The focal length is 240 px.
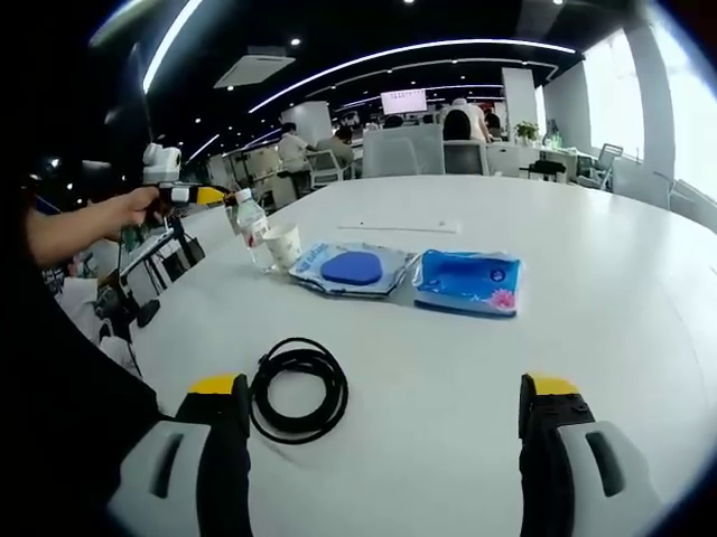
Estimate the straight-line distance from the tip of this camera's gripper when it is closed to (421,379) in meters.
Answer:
0.11

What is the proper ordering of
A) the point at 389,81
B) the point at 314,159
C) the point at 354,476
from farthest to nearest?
the point at 389,81 → the point at 314,159 → the point at 354,476

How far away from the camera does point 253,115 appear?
4.13 m

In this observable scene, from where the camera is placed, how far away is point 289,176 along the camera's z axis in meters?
3.13

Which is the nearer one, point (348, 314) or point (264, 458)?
point (264, 458)

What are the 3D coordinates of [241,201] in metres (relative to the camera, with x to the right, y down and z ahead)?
(-0.269, -0.142, 0.399)

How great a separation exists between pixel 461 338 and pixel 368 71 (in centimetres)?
536.0

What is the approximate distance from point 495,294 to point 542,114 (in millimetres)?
5032

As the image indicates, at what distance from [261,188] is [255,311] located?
163.78 inches

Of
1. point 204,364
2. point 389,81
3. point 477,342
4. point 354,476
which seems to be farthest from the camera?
point 389,81

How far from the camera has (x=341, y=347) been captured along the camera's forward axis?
0.28 meters

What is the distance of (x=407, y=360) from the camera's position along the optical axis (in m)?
0.25

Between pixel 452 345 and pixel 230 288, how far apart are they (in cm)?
45.9

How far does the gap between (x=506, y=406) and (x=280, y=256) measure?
0.42 m

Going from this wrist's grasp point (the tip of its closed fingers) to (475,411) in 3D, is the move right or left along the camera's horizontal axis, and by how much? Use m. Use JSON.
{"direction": "right", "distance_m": 0.080}

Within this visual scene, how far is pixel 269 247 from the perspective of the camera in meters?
0.41

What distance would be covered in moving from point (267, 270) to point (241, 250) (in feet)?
0.79

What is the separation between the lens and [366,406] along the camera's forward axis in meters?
0.21

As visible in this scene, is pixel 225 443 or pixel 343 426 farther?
pixel 343 426

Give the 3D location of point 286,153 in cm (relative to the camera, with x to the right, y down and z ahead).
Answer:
(-128.2, -168.7, 285.2)

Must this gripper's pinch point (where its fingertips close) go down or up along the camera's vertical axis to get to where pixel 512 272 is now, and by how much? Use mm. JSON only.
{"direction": "up", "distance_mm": 57}

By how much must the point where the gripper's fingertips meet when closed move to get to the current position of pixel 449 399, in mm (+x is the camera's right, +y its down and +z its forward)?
(58, 66, 69)

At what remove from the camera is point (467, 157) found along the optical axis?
151.5cm

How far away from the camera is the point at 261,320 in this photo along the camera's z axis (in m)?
0.34

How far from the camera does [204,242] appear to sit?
167.7 centimetres

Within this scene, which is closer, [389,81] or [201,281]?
[201,281]

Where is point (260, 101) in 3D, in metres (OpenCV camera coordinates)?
(-2.522, -3.723, 3.631)
